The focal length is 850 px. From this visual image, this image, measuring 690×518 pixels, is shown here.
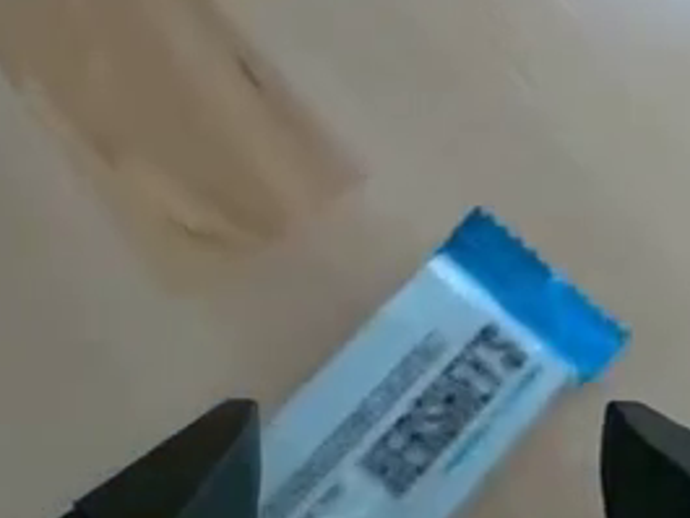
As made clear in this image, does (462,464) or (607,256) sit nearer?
(462,464)

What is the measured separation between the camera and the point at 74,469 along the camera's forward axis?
0.432 feet

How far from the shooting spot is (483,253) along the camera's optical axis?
0.465 feet

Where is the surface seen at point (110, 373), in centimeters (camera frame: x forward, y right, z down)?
(13.9, -3.8, 1.9)

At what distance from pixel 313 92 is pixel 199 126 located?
0.074 ft

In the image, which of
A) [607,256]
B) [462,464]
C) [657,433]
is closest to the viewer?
[657,433]

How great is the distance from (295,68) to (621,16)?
0.067 m

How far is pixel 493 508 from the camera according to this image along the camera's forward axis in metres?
0.131

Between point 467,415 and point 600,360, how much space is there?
25 millimetres

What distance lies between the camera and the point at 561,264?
0.490ft

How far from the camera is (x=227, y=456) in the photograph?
88mm

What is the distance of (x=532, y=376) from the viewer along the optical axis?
0.133 m

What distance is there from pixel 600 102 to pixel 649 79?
12 millimetres

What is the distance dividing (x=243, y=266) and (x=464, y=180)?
0.142ft

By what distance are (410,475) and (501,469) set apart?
0.016 metres

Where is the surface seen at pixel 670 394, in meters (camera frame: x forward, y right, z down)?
(0.139, 0.055, 0.023)

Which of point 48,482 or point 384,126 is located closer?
point 48,482

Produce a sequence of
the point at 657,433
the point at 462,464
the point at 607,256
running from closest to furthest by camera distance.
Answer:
the point at 657,433 → the point at 462,464 → the point at 607,256

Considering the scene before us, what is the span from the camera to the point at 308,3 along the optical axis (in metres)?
0.173

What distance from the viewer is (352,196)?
0.505 feet

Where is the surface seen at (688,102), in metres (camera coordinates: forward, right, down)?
(0.165, 0.067, -0.030)

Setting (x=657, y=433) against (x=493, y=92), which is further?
(x=493, y=92)

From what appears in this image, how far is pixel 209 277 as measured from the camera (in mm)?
146
